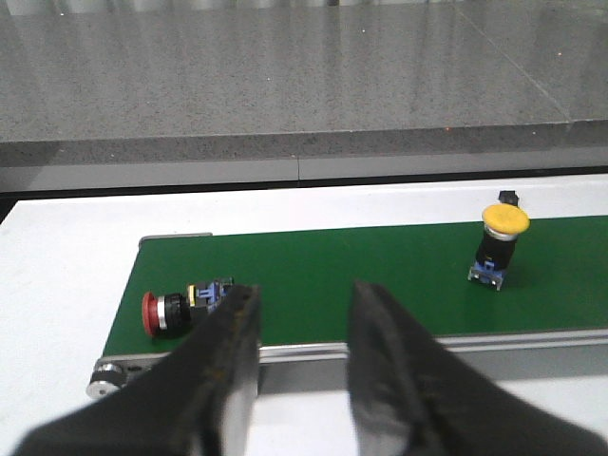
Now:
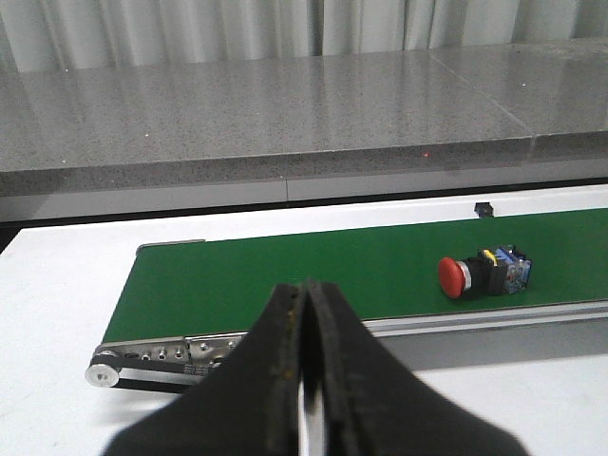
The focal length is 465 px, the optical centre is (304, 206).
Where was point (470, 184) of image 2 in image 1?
[496, 168]
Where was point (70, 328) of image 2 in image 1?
[71, 320]
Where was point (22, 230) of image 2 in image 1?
[18, 202]
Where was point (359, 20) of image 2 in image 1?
out of view
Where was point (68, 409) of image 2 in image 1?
hidden
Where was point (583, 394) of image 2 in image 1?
[607, 422]
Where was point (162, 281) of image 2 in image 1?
[167, 282]
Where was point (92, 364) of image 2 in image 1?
[93, 380]
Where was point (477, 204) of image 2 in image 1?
[501, 192]
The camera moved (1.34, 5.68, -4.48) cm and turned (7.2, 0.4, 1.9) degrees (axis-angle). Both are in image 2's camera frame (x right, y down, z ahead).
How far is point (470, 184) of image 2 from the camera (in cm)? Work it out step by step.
Same point in image 1: (496, 168)
Lens distortion: small
Corrected for the turn = (496, 168) rotated by (-7.2, -0.4, -1.9) degrees = (491, 220)
Disparity in y = 220 - 184 = 36 px
Pixels from centre = 220 - 206 = 14 px
Depth = (focal length × move down - pixels from centre × move ahead) / disparity = (465 × 5.68 - 14 × (-4.48)) / 36 = (2641.2 - (-62.72)) / 36 = 2703.92 / 36 = 75.1 cm
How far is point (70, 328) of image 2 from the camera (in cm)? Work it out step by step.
Same point in image 1: (71, 320)
Lens distortion: small
Corrected for the turn = (71, 320) rotated by (-7.2, -0.4, -1.9) degrees = (62, 393)
Disparity in y = 393 - 328 = 65 px
Pixels from centre = 393 - 206 = 187 px
Depth = (focal length × move down - pixels from centre × move ahead) / disparity = (465 × 5.68 - 187 × (-4.48)) / 65 = (2641.2 - (-837.76)) / 65 = 3478.96 / 65 = 53.5 cm
